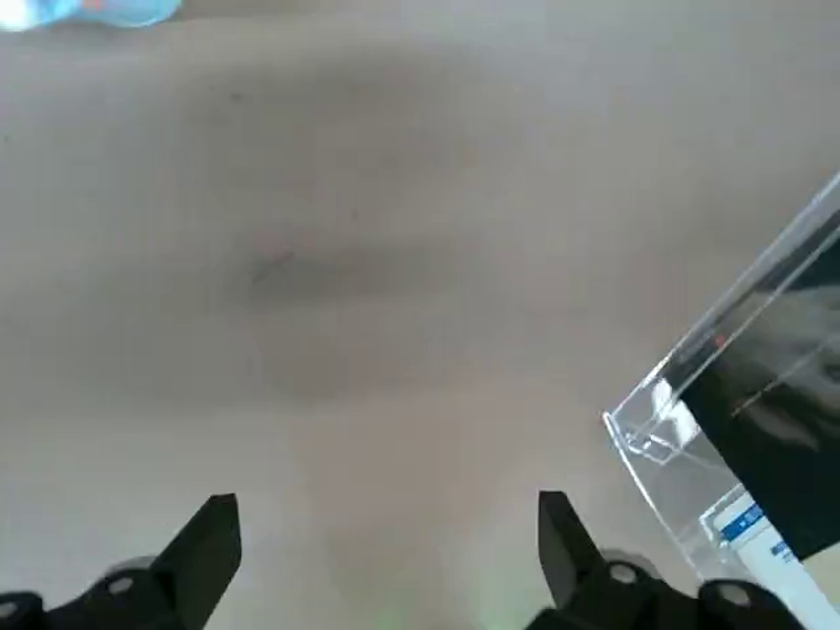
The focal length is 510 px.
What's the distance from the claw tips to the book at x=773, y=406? approx. 0.278m
